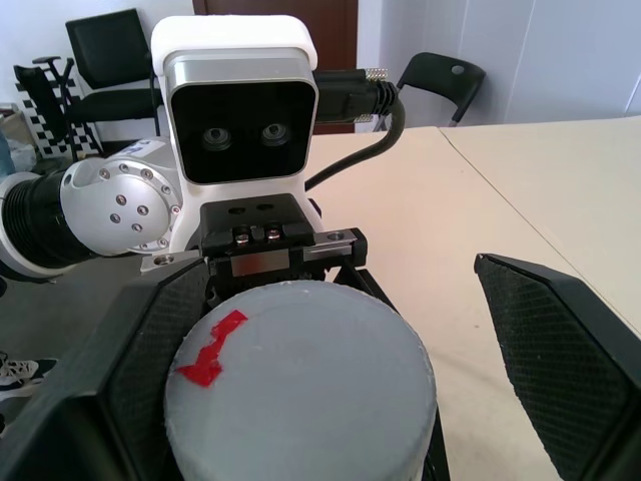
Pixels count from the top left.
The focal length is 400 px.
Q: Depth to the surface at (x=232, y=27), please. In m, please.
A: 0.109
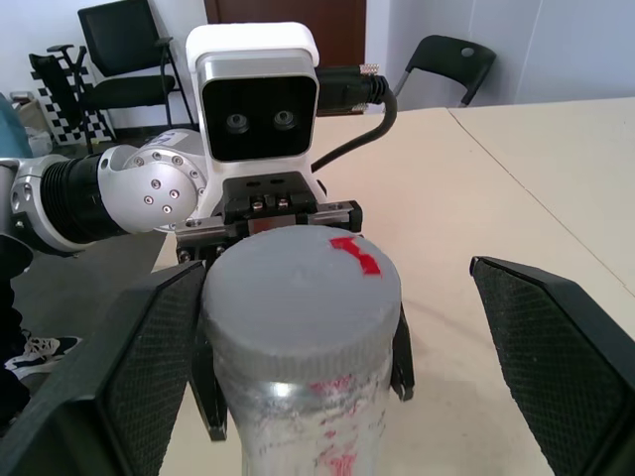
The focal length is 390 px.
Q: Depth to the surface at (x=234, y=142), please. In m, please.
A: 0.151
